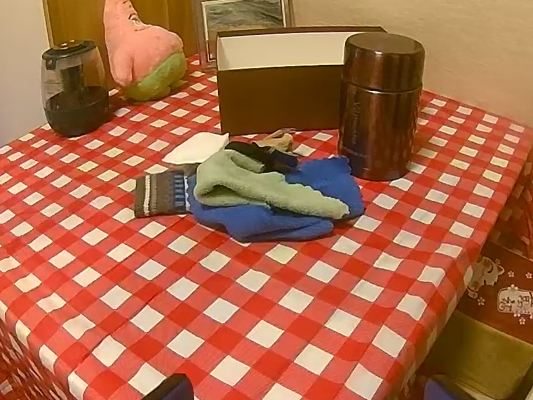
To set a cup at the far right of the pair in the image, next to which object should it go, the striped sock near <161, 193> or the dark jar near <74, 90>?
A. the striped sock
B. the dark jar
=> A
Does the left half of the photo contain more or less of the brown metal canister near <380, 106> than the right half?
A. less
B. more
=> A
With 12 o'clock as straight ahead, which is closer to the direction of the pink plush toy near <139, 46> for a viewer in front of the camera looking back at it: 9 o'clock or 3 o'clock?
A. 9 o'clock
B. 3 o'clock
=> B
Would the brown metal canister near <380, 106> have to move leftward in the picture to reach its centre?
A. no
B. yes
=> B
